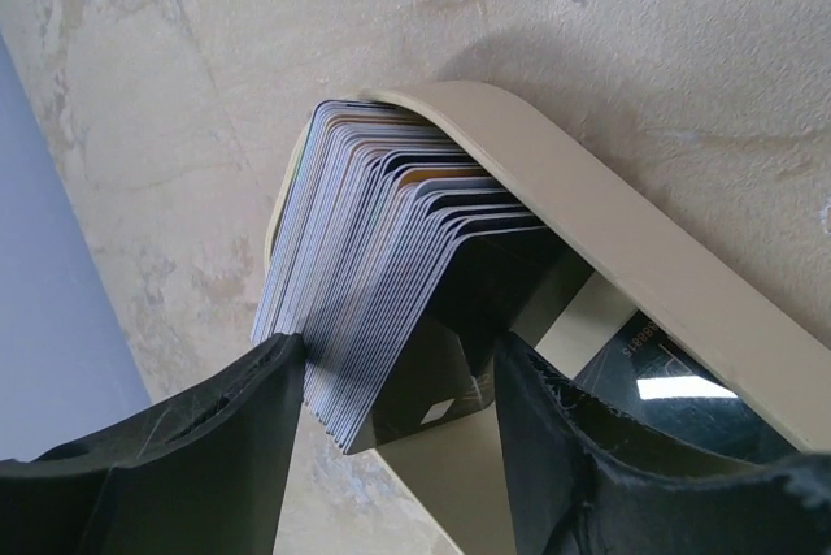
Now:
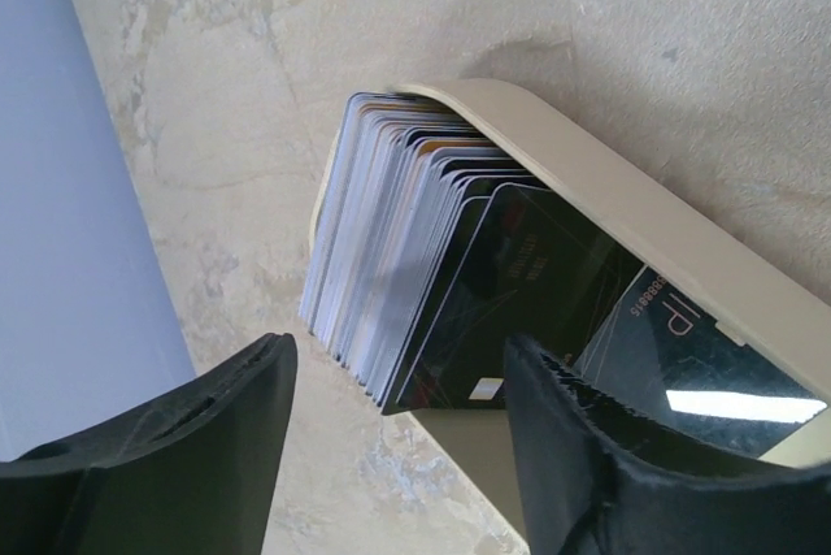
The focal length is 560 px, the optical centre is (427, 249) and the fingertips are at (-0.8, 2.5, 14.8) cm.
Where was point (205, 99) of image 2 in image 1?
[127, 94]
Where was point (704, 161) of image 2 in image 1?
[623, 112]
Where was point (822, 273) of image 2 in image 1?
[751, 223]
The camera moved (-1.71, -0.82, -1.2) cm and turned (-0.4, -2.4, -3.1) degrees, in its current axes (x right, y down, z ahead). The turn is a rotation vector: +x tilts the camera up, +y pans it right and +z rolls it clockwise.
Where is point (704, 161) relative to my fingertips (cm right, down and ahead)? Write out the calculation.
In image 1: (623, 112)
Lens distortion: small
With the camera's turn undone = (623, 112) rotated by (0.4, 2.4, 3.1) degrees = (657, 117)
Disparity in x = 657 - 704 = -47 px
Pixels from centre = 657 - 427 = 230 px
Depth = (focal length × move right - pixels from centre × move ahead) / disparity = (560 × (-1.71) - 230 × (-1.2)) / (-47) = (-957.6 - (-276)) / (-47) = -681.6 / (-47) = 14.5 cm
Right of the camera = (x - centre x) × depth / focal length = (704 - 427) × 14.5 / 560 = 7.2 cm
Down from the camera = (y - centre y) × depth / focal length = (161 - 249) × 14.5 / 560 = -2.3 cm
From the fingertips = (right, down, depth) - fingertips = (7.2, -2.3, 14.5) - (-0.8, 2.5, 14.8) = (8.0, -4.8, -0.3) cm
If I closed now, would that point be between the fingertips? no
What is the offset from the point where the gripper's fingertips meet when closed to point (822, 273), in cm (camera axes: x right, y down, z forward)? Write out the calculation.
In image 1: (751, 223)
Lens distortion: small
With the camera's turn undone = (751, 223) rotated by (0.4, 2.4, 3.1) degrees = (784, 237)
Disparity in x = 784 - 822 = -38 px
Pixels from centre = 784 - 427 = 357 px
Depth = (focal length × move right - pixels from centre × move ahead) / disparity = (560 × (-1.71) - 357 × (-1.2)) / (-38) = (-957.6 - (-428.4)) / (-38) = -529.2 / (-38) = 13.9 cm
Right of the camera = (x - centre x) × depth / focal length = (822 - 427) × 13.9 / 560 = 9.8 cm
Down from the camera = (y - centre y) × depth / focal length = (273 - 249) × 13.9 / 560 = 0.6 cm
From the fingertips = (right, down, depth) - fingertips = (9.8, 0.6, 13.9) - (-0.8, 2.5, 14.8) = (10.6, -1.9, -0.9) cm
If I closed now, would that point be between the fingertips? no
